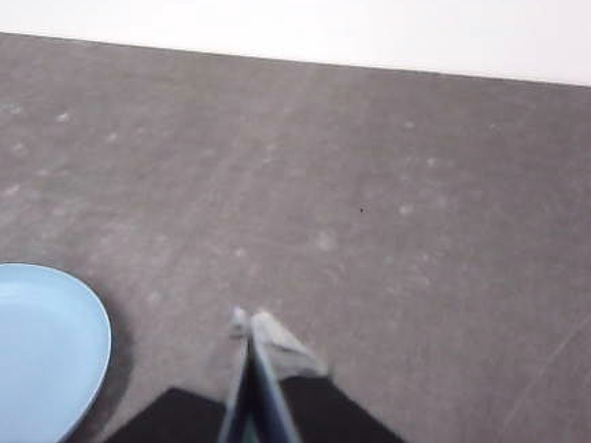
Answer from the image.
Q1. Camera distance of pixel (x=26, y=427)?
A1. about 15.8in

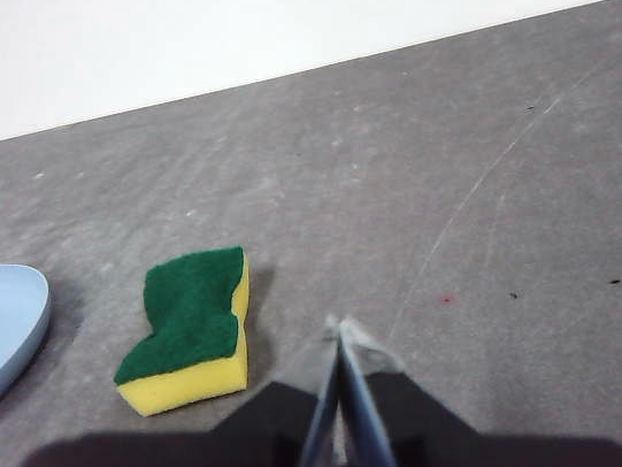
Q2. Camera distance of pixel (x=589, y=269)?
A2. about 11.3in

